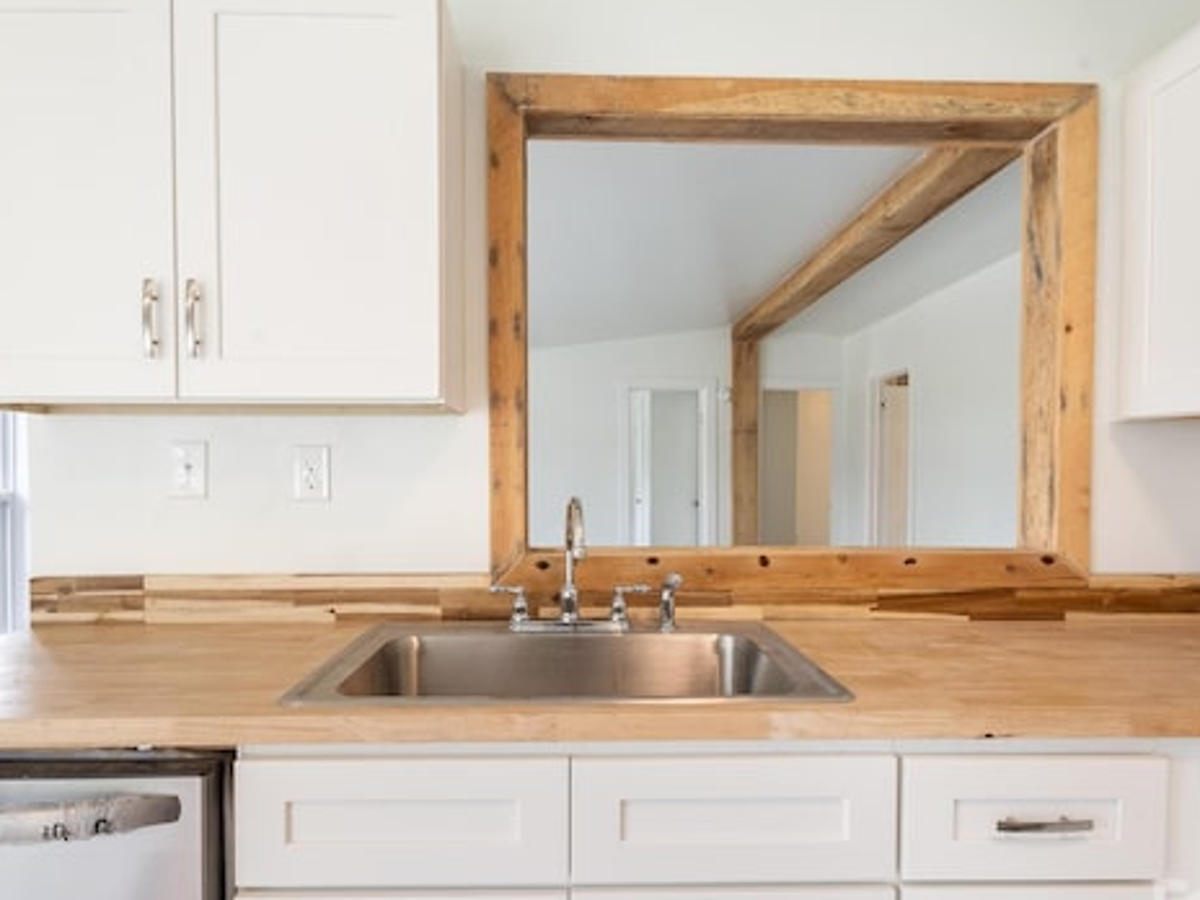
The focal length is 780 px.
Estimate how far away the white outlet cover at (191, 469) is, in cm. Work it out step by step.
Edge pixels: (189, 440), (188, 499)
True span ≈ 12.2 cm
Span in pixels = √((189 − 188)² + (499 − 440)²) = 59 px
Distance from the camera = focal length × true span ÷ span in pixels = 780 × 12.2 ÷ 59 = 161.3 cm
